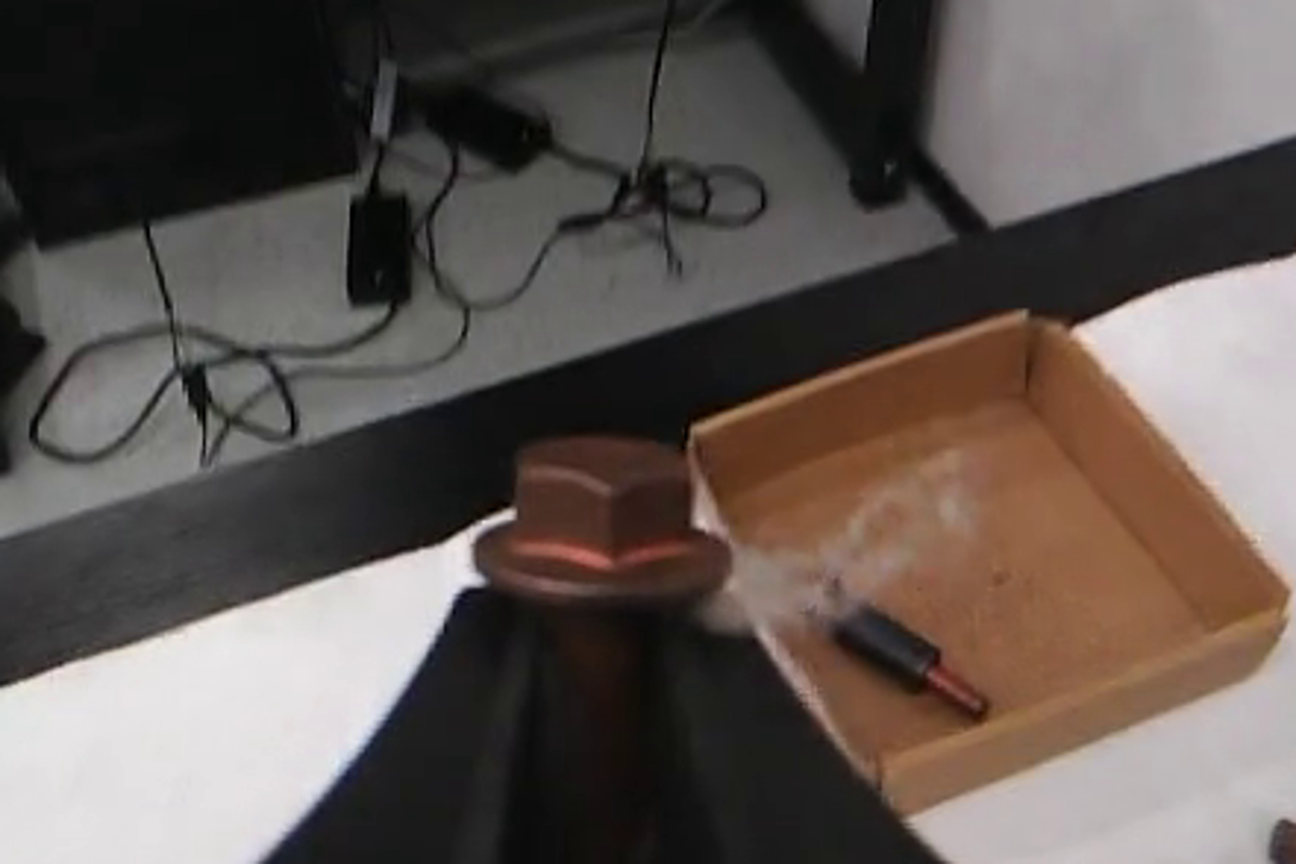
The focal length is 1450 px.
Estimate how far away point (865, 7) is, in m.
1.744
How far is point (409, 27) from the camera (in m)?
2.103
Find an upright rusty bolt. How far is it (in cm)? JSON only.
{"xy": [600, 524], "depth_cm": 10.8}
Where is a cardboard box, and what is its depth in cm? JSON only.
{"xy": [1094, 689], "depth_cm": 47.2}
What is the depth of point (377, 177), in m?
1.877
